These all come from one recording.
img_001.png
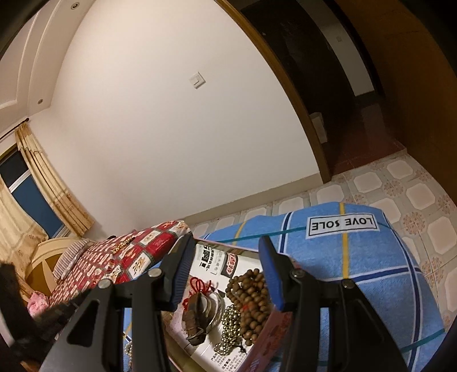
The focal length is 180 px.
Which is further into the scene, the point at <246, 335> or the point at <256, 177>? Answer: The point at <256, 177>.
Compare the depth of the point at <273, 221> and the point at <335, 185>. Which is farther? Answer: The point at <335, 185>.
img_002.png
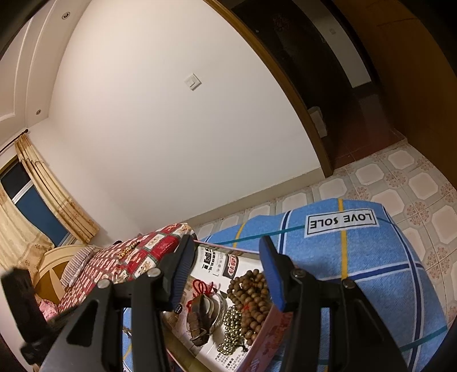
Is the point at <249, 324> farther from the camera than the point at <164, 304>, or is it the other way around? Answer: The point at <249, 324>.
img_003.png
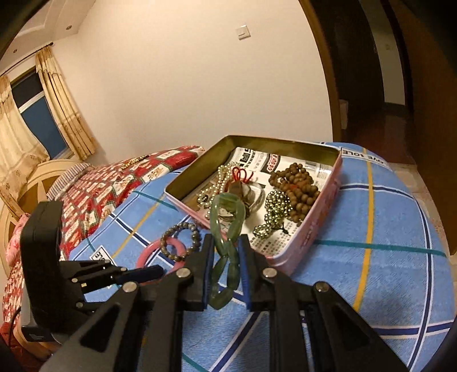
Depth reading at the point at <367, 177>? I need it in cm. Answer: 16.5 cm.
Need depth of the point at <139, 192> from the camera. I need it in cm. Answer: 35.1 cm.
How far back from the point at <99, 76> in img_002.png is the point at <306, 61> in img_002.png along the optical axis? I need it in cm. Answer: 69.4 cm.
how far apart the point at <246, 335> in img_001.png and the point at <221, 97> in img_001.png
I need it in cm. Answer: 116.7 cm.
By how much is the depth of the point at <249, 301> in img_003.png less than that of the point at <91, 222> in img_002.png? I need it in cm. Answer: 169.6 cm.
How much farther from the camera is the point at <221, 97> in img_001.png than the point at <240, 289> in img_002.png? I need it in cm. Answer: 83.3 cm.
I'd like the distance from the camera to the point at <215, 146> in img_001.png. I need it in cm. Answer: 123.1 cm.
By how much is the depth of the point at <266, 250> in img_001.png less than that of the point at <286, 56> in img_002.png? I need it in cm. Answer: 163.8 cm.
